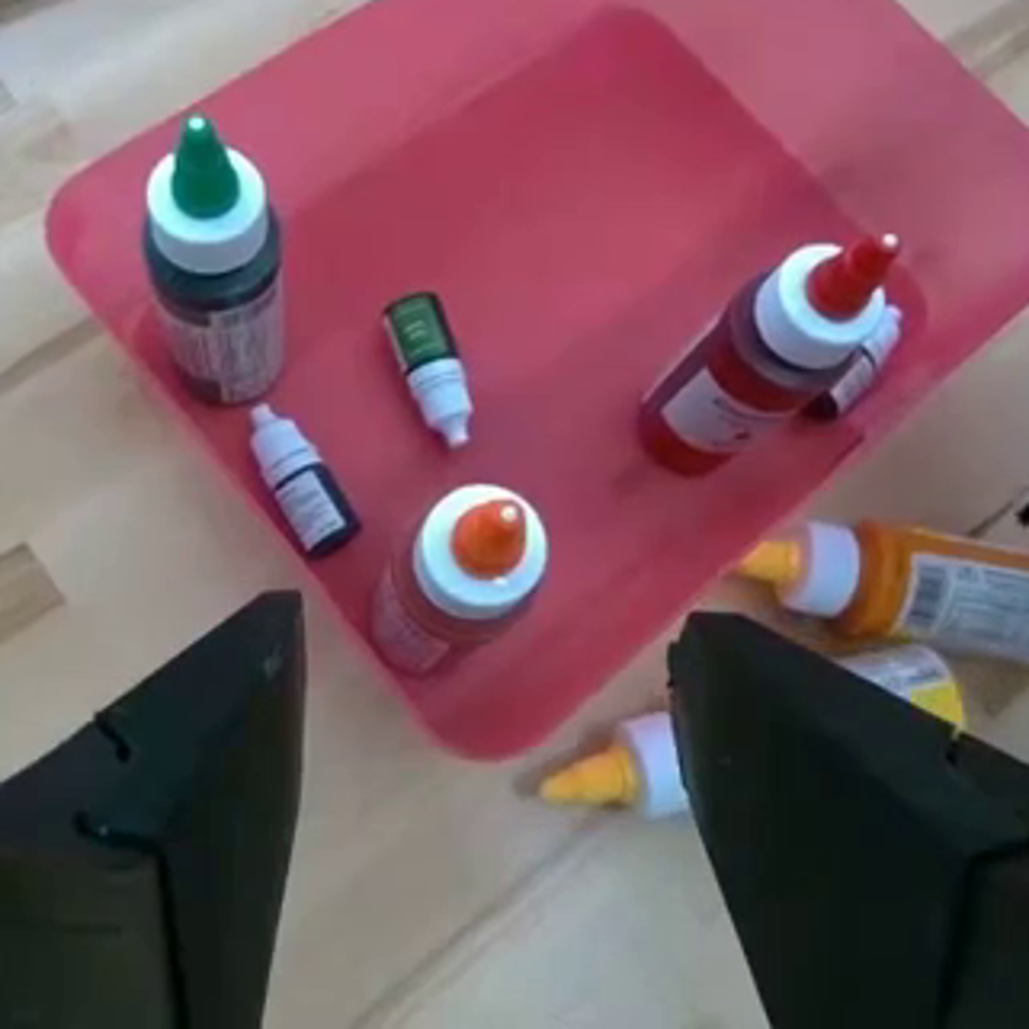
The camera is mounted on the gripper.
**Question:** From the camera, how far is the green-capped bottle at pixel column 213, row 258 (centimetres)?
**Answer:** 23.8 cm

**Question:** What's the camera depth reading for the tray (centimetres)?
**Answer:** 32.9 cm

**Question:** In this picture, how far from the camera is the red-capped bottle at pixel column 754, row 373 (centimetres)?
**Answer:** 25.9 cm

**Question:** Please compute the straight-line distance between the green-capped bottle at pixel column 213, row 258 and the tray at pixel column 976, row 181. (in centimetres)
**Answer:** 24.7 cm

